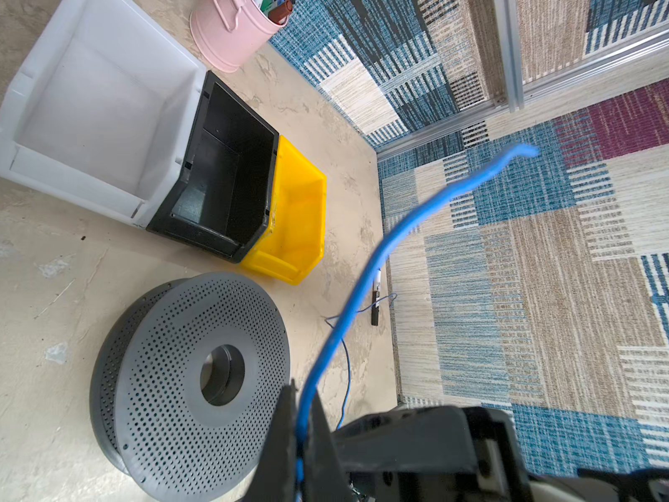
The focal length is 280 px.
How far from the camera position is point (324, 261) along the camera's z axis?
59.2cm

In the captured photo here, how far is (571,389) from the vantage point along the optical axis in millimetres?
655

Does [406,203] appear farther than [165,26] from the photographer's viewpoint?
Yes

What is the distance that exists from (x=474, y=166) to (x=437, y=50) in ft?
1.019

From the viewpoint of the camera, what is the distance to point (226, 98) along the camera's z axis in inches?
13.09

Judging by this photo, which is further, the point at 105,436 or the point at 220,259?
the point at 220,259

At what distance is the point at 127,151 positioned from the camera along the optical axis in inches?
11.33

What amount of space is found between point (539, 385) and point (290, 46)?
2.902 feet

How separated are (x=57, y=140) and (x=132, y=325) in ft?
0.595

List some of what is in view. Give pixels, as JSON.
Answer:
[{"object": "blue cable", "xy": [396, 233]}]

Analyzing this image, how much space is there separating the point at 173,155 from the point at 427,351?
0.778 meters

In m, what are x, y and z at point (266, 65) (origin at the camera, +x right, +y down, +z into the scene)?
(-0.134, -0.339, 0.527)

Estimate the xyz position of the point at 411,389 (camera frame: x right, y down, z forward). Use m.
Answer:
(0.207, 0.362, 0.829)

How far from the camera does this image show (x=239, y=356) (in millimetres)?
310

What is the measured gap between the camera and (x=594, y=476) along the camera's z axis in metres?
0.210

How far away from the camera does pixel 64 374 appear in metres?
0.222

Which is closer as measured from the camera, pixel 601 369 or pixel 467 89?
pixel 601 369

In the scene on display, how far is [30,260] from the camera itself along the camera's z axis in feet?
0.693
